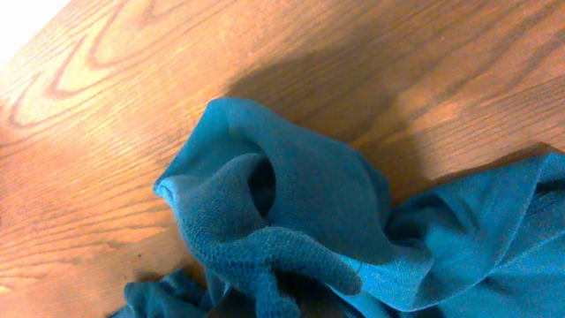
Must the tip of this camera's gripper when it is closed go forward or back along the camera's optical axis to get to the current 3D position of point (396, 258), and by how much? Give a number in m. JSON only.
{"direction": "forward", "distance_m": 0.085}

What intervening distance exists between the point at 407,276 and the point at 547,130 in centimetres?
14.1

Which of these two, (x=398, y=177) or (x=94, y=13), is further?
(x=94, y=13)

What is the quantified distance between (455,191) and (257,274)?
0.646ft

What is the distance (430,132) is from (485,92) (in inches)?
1.83

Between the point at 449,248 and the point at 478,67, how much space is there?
0.135 meters

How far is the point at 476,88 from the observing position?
0.212 metres

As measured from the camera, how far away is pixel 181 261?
0.318 m

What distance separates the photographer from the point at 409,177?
0.230m

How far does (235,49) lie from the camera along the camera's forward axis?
29.4cm

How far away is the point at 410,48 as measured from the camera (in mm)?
230

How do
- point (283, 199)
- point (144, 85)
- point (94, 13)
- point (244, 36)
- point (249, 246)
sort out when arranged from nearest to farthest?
point (249, 246)
point (283, 199)
point (244, 36)
point (144, 85)
point (94, 13)

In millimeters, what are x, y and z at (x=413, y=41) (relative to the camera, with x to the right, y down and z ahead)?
(108, -93, 229)

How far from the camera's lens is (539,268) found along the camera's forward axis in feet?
0.625

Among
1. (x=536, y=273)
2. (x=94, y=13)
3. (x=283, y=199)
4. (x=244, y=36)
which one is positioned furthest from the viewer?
(x=94, y=13)

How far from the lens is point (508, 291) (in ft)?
0.642

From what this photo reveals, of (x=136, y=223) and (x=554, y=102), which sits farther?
(x=136, y=223)

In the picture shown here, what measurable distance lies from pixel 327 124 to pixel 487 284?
16.8 centimetres

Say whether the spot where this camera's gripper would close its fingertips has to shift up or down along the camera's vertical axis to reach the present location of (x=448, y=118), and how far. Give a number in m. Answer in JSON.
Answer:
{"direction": "up", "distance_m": 0.065}

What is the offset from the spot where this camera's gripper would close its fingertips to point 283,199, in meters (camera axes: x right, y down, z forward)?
(0.002, -0.013, 0.059)

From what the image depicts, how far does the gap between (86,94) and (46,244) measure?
0.228 meters

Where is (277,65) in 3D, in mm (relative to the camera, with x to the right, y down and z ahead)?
(-2, -88, 276)

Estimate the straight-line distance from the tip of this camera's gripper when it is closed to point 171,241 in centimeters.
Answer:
26.6

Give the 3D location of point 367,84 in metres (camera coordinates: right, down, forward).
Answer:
(0.075, -0.062, 0.243)

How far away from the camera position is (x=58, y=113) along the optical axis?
15.96 inches

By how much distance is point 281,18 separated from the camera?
274 millimetres

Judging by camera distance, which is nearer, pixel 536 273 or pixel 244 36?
pixel 536 273
